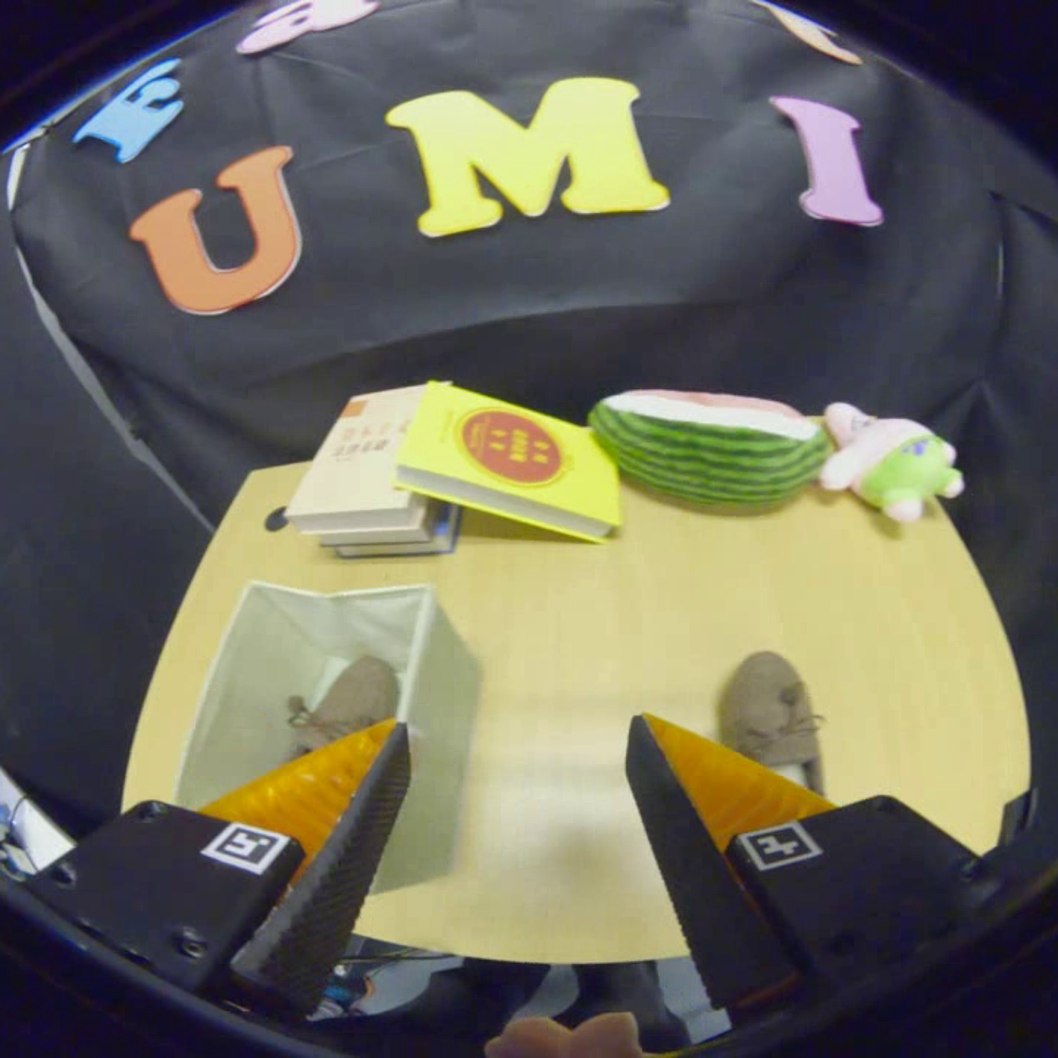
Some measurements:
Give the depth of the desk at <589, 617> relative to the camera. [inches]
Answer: 19.6
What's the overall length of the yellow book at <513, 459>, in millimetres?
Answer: 264
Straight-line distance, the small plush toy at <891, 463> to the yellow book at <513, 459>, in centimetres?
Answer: 48.6
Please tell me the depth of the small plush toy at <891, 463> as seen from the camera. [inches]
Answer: 17.7
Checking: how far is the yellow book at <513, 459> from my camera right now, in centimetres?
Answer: 54.5
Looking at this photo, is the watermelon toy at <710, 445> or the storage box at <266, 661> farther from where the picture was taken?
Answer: watermelon toy
